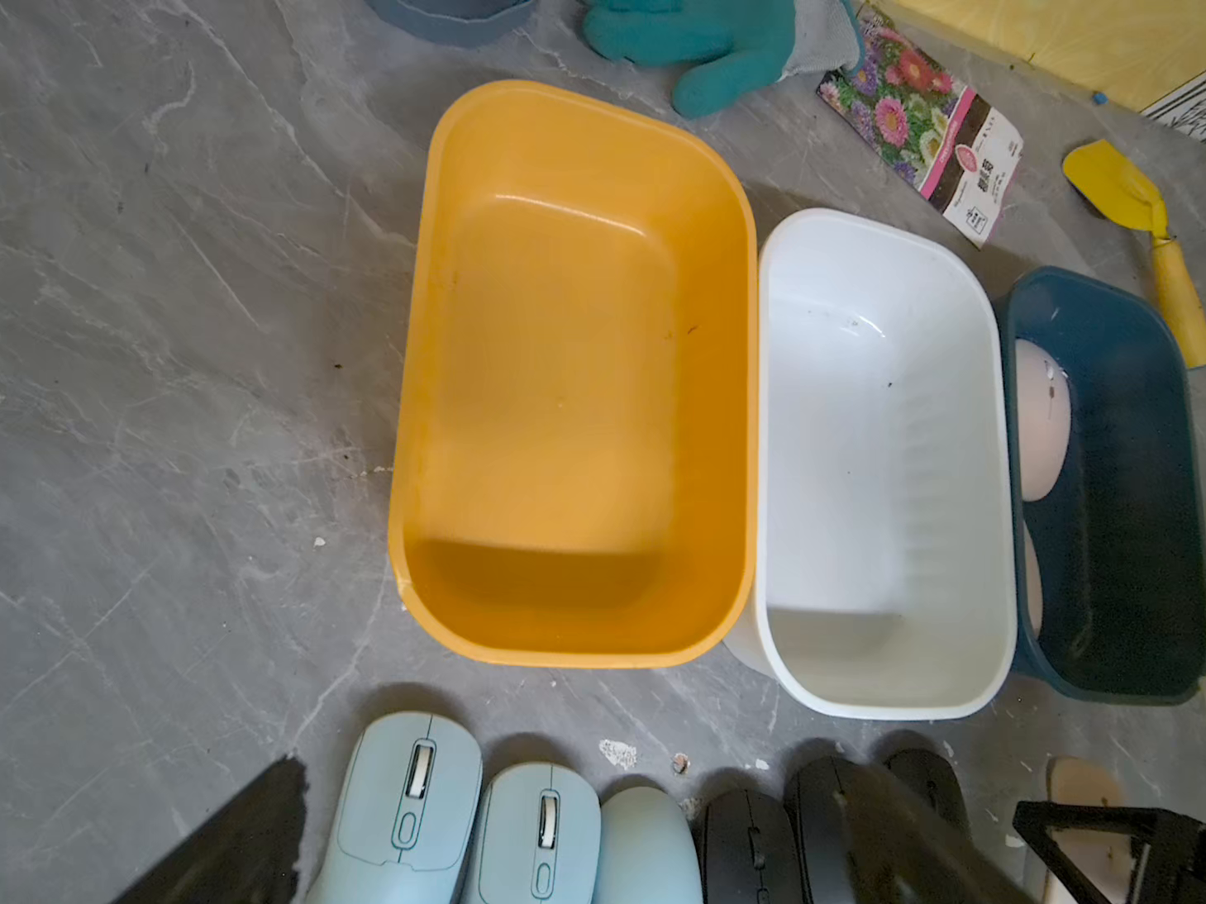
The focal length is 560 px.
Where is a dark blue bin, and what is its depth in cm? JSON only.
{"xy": [1121, 645], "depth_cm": 36.2}
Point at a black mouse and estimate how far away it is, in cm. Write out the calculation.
Position in the image: (746, 835)
Endpoints: (704, 895), (800, 886)
Size in pixels = √((800 - 704)² + (895 - 886)²) = 96 px
Real size ≈ 4.9 cm
Depth = focal length × real size / size in pixels = 560 × 4.9 / 96 = 28.6 cm
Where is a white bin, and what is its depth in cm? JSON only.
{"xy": [879, 621], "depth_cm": 34.6}
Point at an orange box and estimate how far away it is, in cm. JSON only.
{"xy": [575, 428], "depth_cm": 30.5}
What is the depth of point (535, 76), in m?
0.332
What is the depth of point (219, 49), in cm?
28.0
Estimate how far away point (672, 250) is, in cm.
32.8
